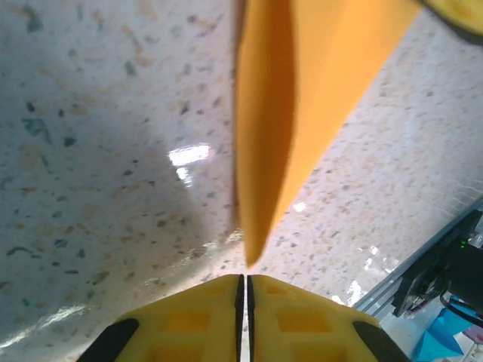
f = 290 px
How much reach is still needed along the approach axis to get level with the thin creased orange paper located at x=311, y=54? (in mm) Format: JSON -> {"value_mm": 25}
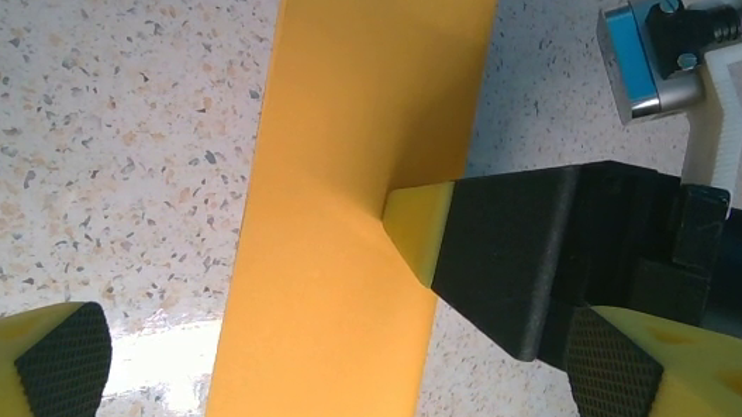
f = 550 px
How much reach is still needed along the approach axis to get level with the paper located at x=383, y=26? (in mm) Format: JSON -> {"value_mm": 139}
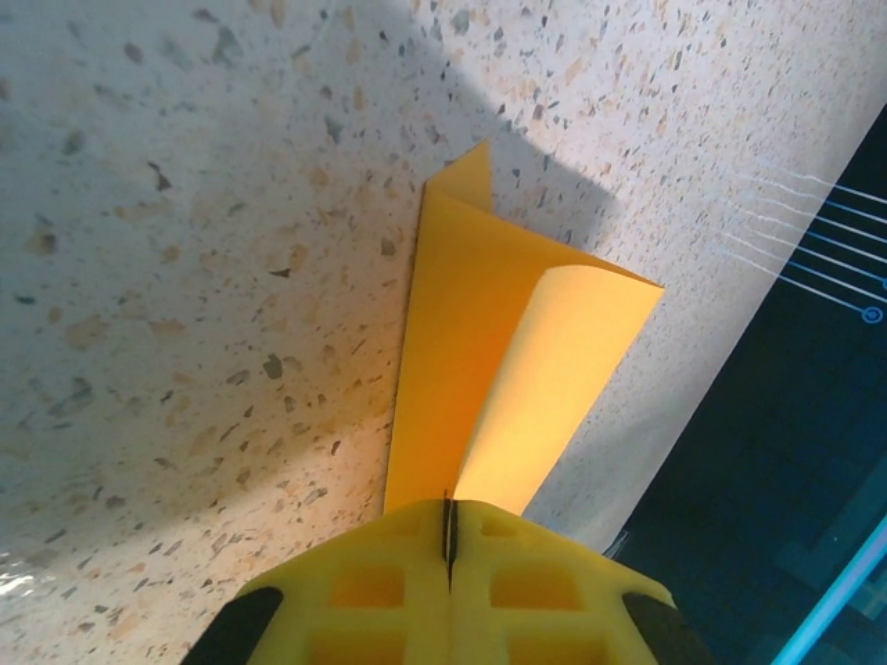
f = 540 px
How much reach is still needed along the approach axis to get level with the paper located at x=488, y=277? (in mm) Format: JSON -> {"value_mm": 21}
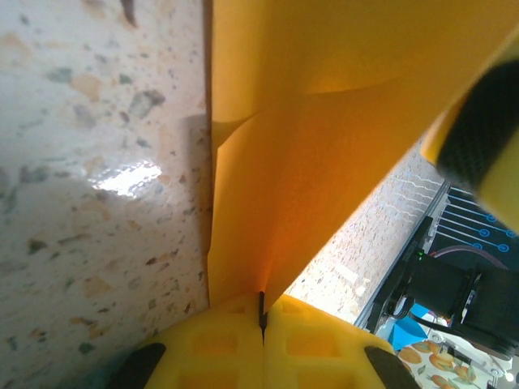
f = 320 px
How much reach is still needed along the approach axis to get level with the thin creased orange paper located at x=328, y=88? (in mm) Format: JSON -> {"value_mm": 7}
